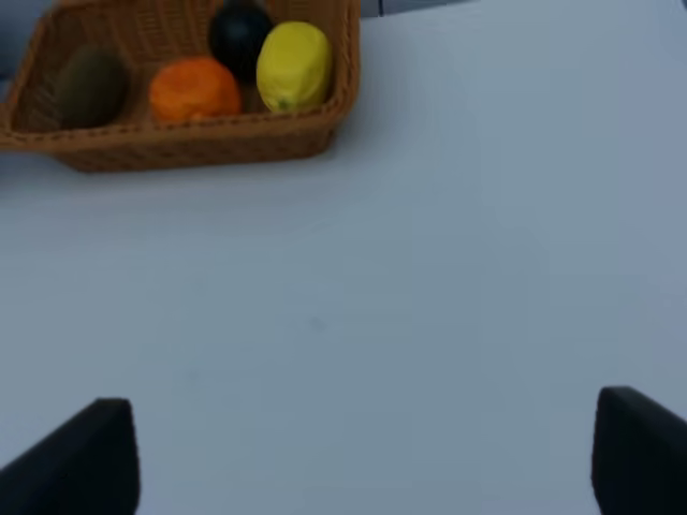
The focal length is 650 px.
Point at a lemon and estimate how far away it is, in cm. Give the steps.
Position in the image: (294, 61)
Edge pixels: (258, 67), (331, 67)
Span in the image = 331 - 258 = 73 px
True span ≈ 6.0 cm
Distance from the camera = focal length * true span / span in the image = 650 * 6.0 / 73 = 53.4 cm
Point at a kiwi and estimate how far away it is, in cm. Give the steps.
Position in the image: (91, 86)
Edge pixels: (55, 87), (128, 87)
Span in the image = 128 - 55 = 73 px
True span ≈ 6.5 cm
Distance from the camera = focal length * true span / span in the image = 650 * 6.5 / 73 = 57.9 cm
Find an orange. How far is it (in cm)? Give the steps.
Position in the image: (194, 88)
Edge pixels: (149, 94), (236, 83)
Span in the image = sqrt((236 - 149)^2 + (94 - 83)^2) = 88 px
True span ≈ 7.1 cm
Distance from the camera = focal length * true span / span in the image = 650 * 7.1 / 88 = 52.4 cm
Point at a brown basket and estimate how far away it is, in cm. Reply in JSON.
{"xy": [151, 32], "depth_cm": 64.1}
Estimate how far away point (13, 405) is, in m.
0.44
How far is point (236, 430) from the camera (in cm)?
41.6
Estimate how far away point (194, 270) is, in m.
0.50
